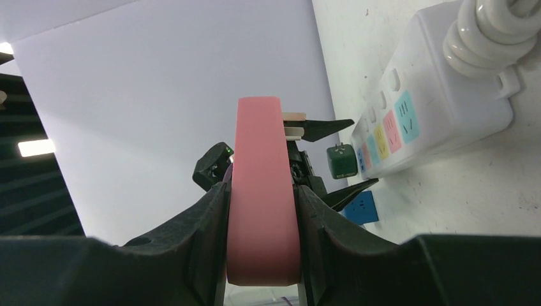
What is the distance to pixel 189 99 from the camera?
0.845 meters

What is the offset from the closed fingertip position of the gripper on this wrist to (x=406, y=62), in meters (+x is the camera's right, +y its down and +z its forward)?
(0.098, -0.080, 0.040)

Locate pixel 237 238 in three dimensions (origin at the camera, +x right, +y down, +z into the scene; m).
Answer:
(-0.013, 0.035, 0.113)

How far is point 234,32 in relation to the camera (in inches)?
31.61

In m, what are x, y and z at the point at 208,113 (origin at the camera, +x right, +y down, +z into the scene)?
(-0.182, -0.119, 0.847)

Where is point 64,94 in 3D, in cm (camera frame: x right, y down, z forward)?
(-65.3, -18.6, 87.7)

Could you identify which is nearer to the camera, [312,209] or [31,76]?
[312,209]

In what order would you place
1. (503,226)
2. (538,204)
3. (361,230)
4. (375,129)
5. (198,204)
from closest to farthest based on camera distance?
(361,230), (198,204), (538,204), (503,226), (375,129)

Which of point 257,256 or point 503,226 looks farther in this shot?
point 503,226

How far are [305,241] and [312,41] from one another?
775 millimetres

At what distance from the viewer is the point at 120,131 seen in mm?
881

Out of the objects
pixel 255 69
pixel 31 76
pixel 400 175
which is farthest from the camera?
pixel 31 76

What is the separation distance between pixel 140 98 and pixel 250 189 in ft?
2.776

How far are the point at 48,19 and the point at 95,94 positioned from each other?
26.2 cm

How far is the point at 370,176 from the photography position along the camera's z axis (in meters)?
0.377

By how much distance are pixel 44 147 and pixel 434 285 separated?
8.559 ft

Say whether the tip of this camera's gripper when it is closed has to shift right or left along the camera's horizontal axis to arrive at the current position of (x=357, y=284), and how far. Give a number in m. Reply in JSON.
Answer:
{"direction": "right", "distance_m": 0.021}

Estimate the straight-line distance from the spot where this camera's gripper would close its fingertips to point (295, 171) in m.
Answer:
0.259

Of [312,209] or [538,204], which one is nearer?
[312,209]

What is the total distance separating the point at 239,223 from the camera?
0.118 m

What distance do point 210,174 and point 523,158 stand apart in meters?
0.335

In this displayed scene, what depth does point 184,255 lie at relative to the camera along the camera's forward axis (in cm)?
6.4

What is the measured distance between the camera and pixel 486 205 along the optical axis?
0.180 metres

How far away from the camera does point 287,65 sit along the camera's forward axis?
0.806m

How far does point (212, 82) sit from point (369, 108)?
2.022ft

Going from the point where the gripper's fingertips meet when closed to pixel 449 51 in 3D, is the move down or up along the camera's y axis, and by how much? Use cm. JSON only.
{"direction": "up", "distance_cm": 7.0}

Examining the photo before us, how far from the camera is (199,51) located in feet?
2.691
